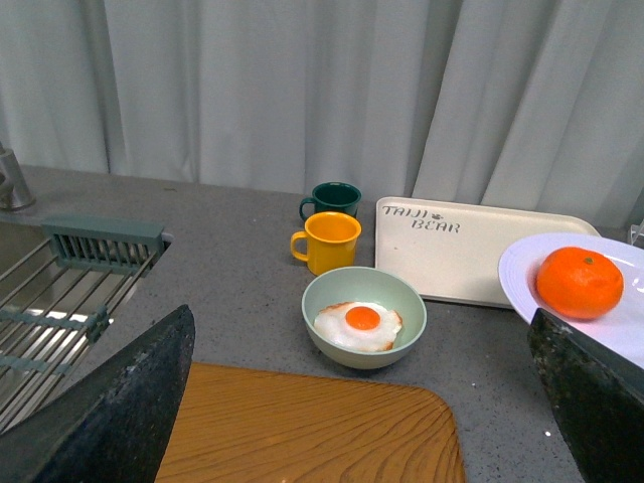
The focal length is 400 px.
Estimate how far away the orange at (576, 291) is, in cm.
42.3
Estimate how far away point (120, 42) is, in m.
0.644
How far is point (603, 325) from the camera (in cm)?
40.8
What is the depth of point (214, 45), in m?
0.643
